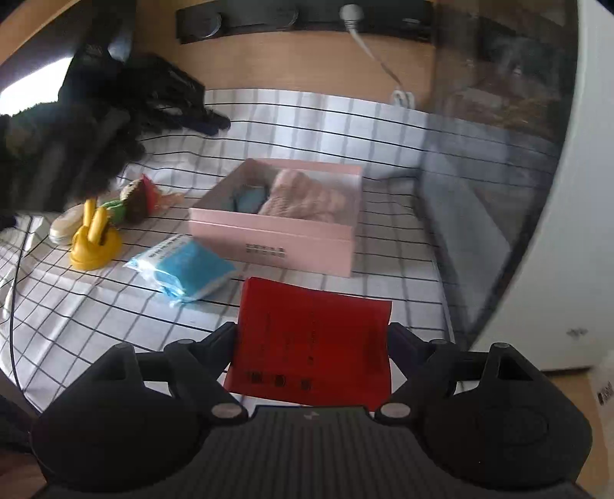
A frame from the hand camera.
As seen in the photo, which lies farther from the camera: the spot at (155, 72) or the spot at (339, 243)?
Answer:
spot at (339, 243)
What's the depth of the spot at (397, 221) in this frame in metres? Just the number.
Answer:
0.437
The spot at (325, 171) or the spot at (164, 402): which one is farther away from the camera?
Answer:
spot at (325, 171)
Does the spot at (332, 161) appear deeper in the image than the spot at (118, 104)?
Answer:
yes
